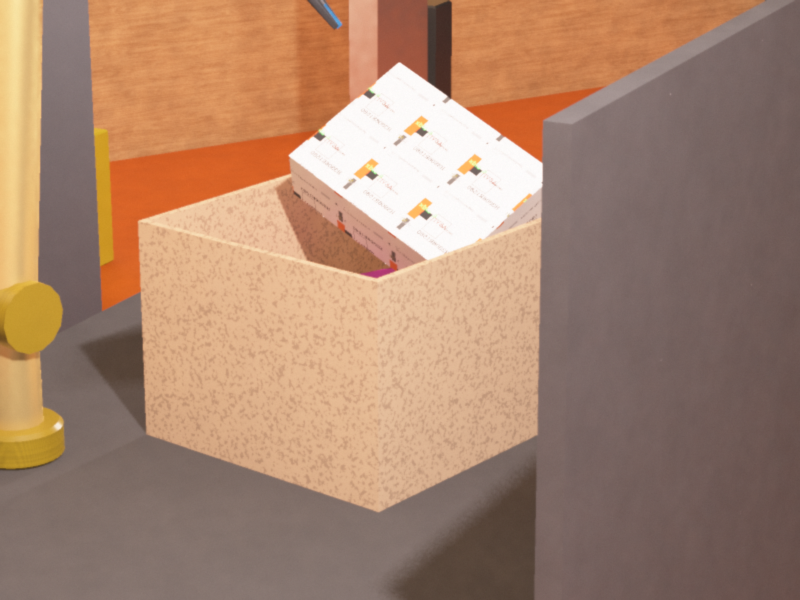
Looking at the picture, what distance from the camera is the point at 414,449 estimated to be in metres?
2.13

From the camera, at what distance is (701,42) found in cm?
168.0

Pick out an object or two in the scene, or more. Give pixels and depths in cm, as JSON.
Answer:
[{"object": "box", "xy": [415, 173], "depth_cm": 225.7}]

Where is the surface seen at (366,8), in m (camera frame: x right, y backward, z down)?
(-0.062, -4.264, -0.536)

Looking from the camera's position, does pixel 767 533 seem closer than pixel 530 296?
Yes

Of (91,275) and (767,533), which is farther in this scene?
(91,275)

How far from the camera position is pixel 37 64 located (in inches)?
83.68

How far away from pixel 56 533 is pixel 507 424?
455mm

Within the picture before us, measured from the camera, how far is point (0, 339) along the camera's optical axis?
216.5cm

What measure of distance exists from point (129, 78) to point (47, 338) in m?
3.60

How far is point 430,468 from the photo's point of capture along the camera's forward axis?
7.085 ft

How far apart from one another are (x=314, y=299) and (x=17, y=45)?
0.36 meters

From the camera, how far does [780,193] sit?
186.7cm

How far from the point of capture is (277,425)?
2.17m

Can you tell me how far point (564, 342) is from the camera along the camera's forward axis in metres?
1.50

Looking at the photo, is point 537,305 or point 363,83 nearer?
point 537,305

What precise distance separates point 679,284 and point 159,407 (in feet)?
2.44

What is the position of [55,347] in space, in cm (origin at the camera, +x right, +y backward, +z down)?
(-37.7, -253.4, 5.2)
